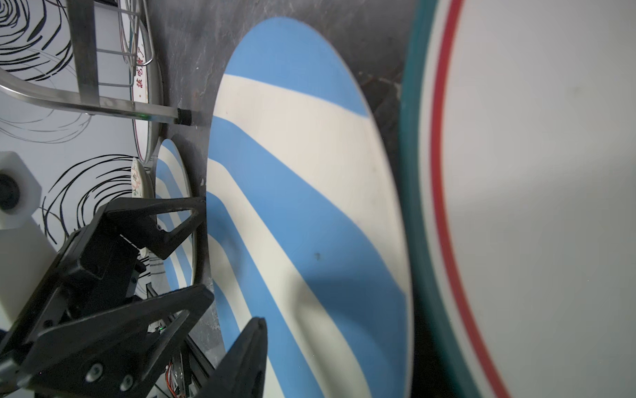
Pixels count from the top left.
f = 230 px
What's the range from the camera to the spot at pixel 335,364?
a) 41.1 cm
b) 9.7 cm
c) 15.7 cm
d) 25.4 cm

b) 9.7 cm

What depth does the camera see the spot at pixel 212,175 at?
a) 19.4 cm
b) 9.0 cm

a) 19.4 cm

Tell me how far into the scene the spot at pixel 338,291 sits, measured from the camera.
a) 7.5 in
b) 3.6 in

b) 3.6 in

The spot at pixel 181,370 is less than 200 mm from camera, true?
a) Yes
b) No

b) No

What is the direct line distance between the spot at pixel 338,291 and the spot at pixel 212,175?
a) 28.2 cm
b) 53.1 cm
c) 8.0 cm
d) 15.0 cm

d) 15.0 cm

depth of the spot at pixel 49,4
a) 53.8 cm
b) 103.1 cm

a) 53.8 cm

